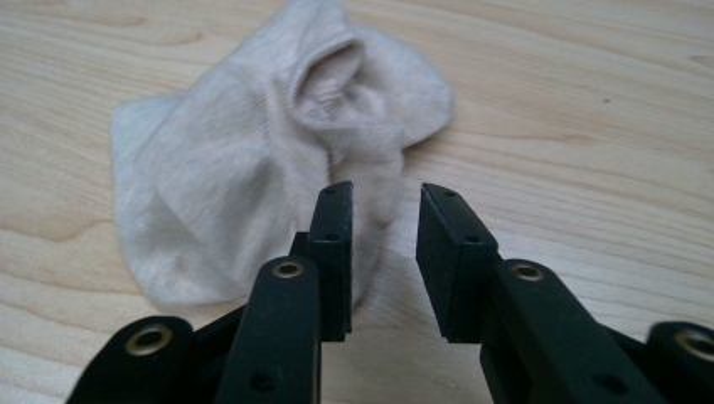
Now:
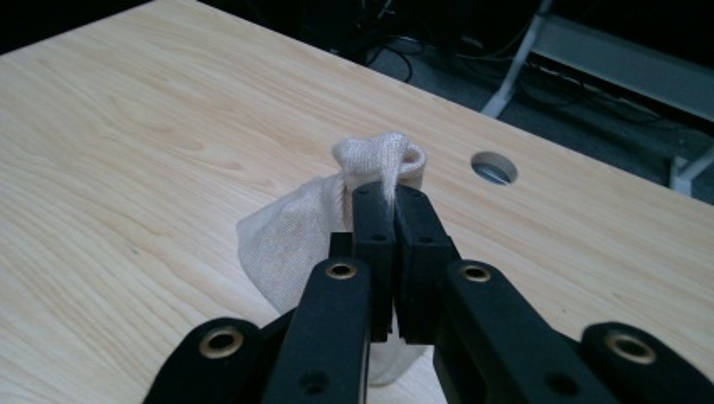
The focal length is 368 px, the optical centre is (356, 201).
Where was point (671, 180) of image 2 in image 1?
out of view
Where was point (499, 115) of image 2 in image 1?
out of view
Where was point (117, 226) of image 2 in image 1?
out of view
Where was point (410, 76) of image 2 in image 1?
out of view
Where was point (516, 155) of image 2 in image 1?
out of view
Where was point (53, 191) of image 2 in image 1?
out of view
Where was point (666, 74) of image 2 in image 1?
out of view
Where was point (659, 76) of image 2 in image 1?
out of view
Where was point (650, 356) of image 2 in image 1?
on the gripper
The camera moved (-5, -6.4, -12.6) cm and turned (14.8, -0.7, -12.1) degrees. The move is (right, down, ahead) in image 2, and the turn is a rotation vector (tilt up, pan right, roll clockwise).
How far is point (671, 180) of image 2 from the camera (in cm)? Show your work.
Match in image 1: out of view, so can't triangulate
Estimated depth ~ 145.6 cm
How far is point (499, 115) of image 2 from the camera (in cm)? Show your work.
Match in image 1: out of view, so can't triangulate
Estimated depth ~ 161.2 cm
